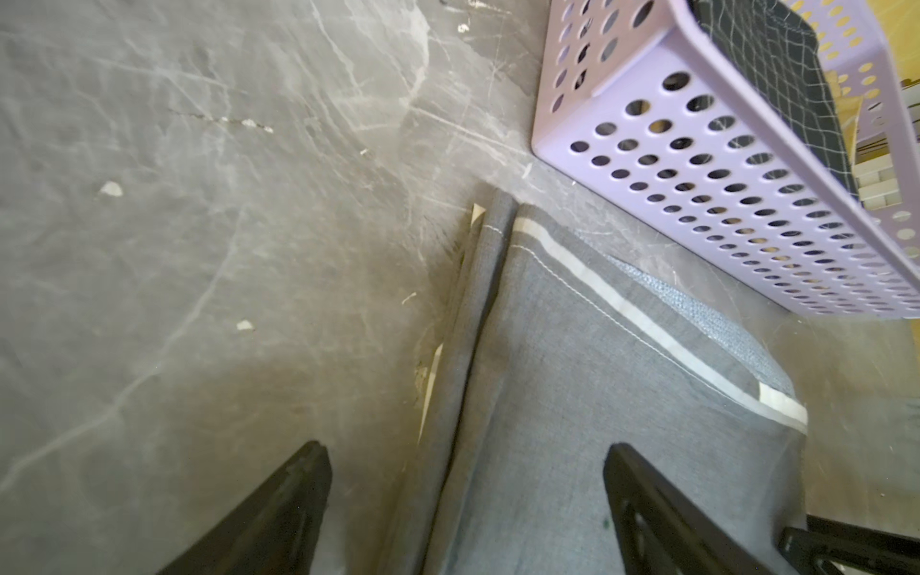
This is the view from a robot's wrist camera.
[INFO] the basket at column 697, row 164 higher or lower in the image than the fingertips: Higher.
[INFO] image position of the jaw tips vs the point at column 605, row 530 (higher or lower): Higher.
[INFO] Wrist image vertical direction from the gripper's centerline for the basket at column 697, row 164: Up.
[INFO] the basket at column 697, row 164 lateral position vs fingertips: 11 centimetres right.
